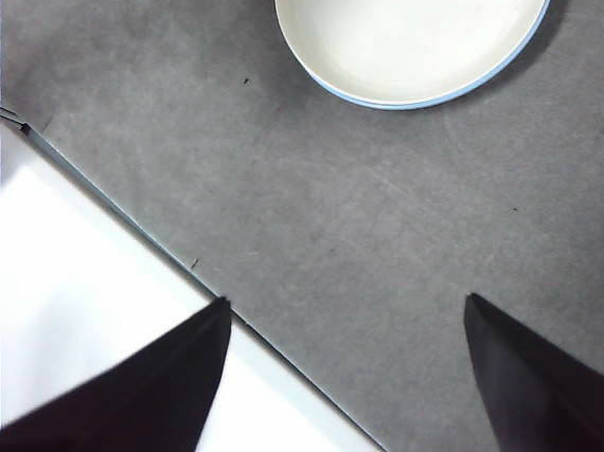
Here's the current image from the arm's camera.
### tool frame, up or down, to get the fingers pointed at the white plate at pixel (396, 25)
up

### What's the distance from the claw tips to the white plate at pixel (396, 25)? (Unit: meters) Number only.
0.295

